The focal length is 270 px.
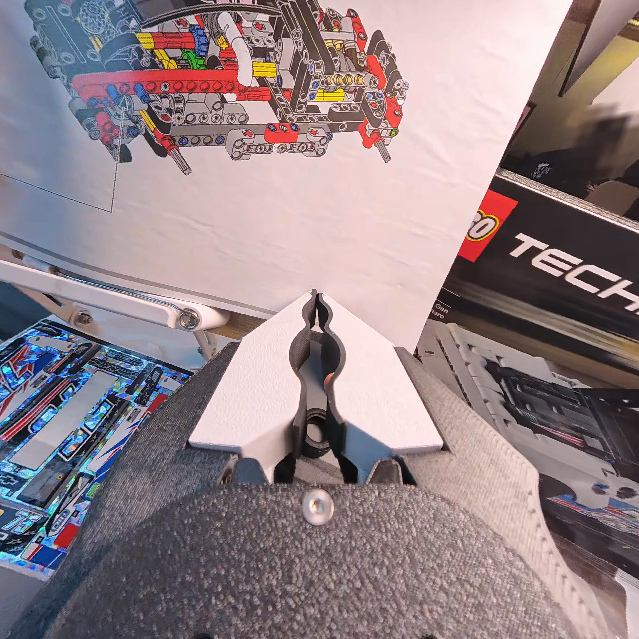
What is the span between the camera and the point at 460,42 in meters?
0.107

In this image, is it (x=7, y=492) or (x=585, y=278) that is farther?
(x=7, y=492)

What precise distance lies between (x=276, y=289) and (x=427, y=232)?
0.078 metres

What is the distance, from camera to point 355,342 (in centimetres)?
9.7

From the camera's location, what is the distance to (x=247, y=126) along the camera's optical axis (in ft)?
0.367

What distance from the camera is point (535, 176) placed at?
7.94 inches

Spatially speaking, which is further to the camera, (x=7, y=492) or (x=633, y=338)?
(x=7, y=492)

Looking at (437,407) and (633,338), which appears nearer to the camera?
(437,407)

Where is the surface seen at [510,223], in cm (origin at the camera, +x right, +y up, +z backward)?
(11.2, 5.6, -15.7)

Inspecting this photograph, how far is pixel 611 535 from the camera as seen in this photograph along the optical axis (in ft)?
0.701

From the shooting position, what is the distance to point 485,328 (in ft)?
0.620

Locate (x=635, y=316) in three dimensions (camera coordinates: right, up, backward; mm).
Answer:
(172, 2, -146)

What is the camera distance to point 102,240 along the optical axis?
0.119 metres

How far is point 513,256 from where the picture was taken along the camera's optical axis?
0.162 m

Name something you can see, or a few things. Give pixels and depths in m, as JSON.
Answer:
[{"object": "open instruction booklet", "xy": [276, 224], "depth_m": 0.123}]

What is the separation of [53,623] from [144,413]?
0.242 meters

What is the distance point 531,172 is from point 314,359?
0.926 ft

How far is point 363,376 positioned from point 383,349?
0.051 ft
